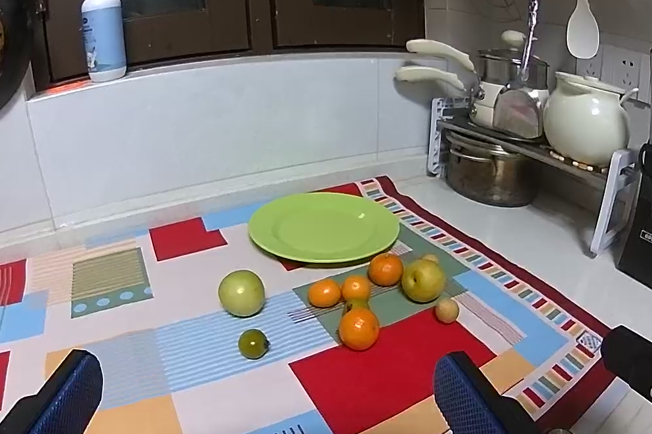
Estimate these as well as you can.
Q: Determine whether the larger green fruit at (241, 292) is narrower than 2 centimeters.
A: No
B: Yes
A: A
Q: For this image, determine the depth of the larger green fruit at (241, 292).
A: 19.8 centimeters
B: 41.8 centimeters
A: B
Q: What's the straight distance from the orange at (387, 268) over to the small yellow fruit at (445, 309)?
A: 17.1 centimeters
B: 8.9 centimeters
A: B
